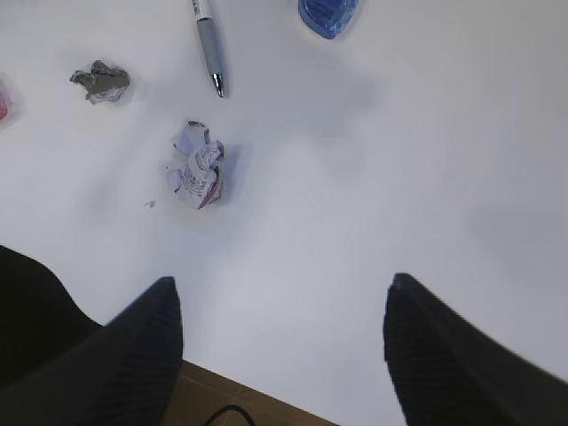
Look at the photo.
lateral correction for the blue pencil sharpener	Right.
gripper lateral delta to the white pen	Left 4.9 centimeters.
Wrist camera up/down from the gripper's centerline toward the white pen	Up.
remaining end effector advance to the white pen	23.8 centimeters.
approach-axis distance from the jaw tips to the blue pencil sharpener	24.1 centimeters.
